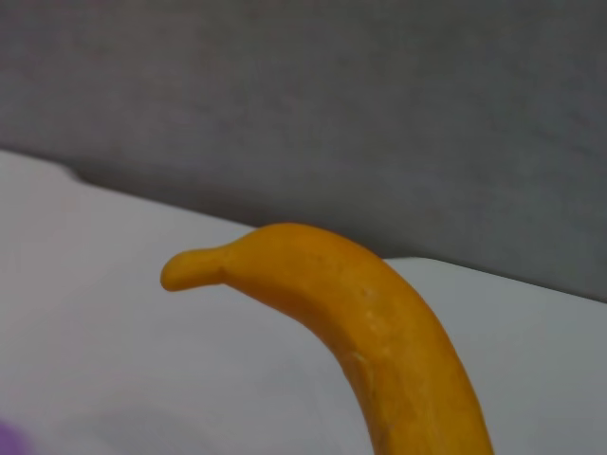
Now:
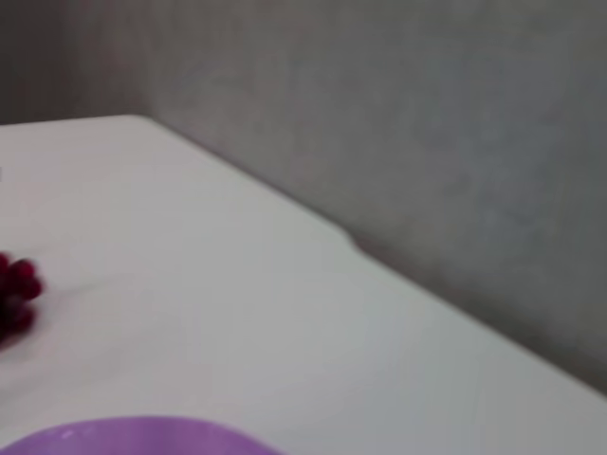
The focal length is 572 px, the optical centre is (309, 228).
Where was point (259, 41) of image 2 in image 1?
out of view
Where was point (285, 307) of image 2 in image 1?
[3, 257]
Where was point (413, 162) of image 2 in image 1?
[105, 71]
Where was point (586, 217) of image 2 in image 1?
[266, 87]
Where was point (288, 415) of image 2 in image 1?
[3, 363]
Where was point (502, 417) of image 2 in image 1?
[232, 291]
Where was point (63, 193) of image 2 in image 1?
out of view
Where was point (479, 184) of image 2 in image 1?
[171, 78]
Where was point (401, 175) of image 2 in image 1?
[101, 88]
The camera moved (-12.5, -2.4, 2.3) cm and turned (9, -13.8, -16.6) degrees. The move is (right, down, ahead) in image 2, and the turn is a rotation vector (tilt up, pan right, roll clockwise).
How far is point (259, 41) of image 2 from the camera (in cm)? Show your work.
In image 1: out of view, so can't triangulate
Depth ≈ 69.2 cm
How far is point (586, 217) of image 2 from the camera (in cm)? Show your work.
In image 1: (266, 87)
Lens distortion: small
Corrected for the turn = (266, 87) rotated by (-9, 13.8, 16.6) degrees = (432, 191)
Disparity in x = 432 − 586 = -154 px
Pixels from centre = 432 − 309 = 123 px
Depth = (focal length × move right − pixels from centre × move ahead) ÷ disparity = (572 × (-12.5) − 123 × 2.3) ÷ (-154) = (-7150 − 282.9) ÷ (-154) = -7432.9 ÷ (-154) = 48.3 cm
